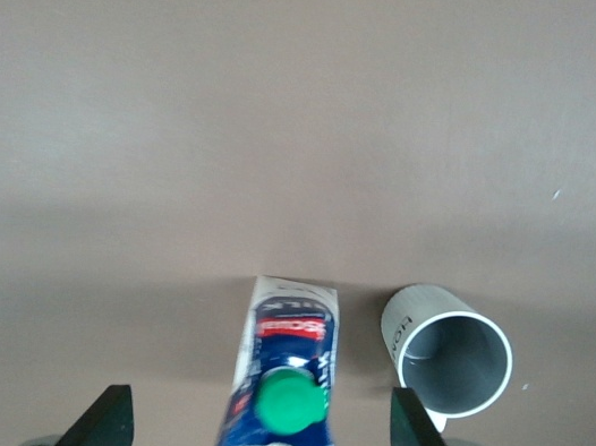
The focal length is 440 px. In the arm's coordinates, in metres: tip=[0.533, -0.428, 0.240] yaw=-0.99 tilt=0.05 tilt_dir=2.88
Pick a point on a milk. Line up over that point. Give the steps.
Milk: at (283, 406)
Where the gripper would land: (276, 338)
Offset right in the picture ≈ 0.006 m
Offset up in the picture ≈ -0.024 m
Picture right, in the arm's axes = (cos(yaw), sin(yaw)) = (cos(-0.99), sin(-0.99)) = (0.549, -0.836)
Picture up, in the arm's axes = (-sin(yaw), cos(yaw)) = (0.836, 0.549)
Move = offset right × picture right + offset up × picture up = 0.006 × (0.549, -0.836) + (-0.024) × (0.836, 0.549) = (-0.017, -0.018) m
New position = tip + move = (0.533, -0.428) + (-0.017, -0.018) = (0.516, -0.446) m
Length of the move = √((-0.017)² + (-0.018)²) = 0.025 m
Already lined up (within 0.02 m)? 0.025 ≥ 0.02, so no
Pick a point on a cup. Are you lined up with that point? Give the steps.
Cup: at (450, 356)
Where the gripper would land: (276, 338)
Offset right in the picture ≈ 0.147 m
Offset up in the picture ≈ -0.066 m
Picture right, in the arm's axes = (cos(yaw), sin(yaw)) = (cos(-0.99), sin(-0.99)) = (0.549, -0.836)
Picture up, in the arm's axes = (-sin(yaw), cos(yaw)) = (0.836, 0.549)
Move = offset right × picture right + offset up × picture up = 0.147 × (0.549, -0.836) + (-0.066) × (0.836, 0.549) = (0.026, -0.159) m
New position = tip + move = (0.533, -0.428) + (0.026, -0.159) = (0.559, -0.587) m
Length of the move = √(0.026² + (-0.159)²) = 0.161 m
Lined up (within 0.02 m)? 0.161 ≥ 0.02, so no
